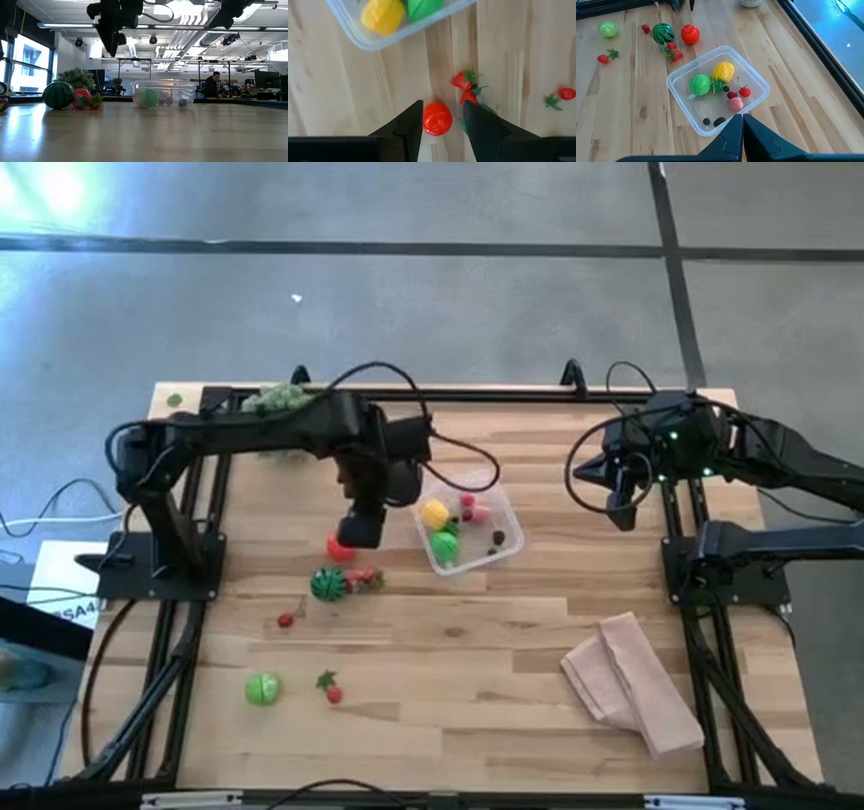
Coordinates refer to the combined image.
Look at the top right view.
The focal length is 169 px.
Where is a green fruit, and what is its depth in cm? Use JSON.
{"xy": [699, 84], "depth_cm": 38.2}
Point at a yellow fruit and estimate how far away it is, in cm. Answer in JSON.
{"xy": [722, 71], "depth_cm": 39.1}
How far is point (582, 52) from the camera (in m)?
0.49
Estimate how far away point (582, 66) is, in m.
0.47
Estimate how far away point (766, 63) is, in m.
0.45
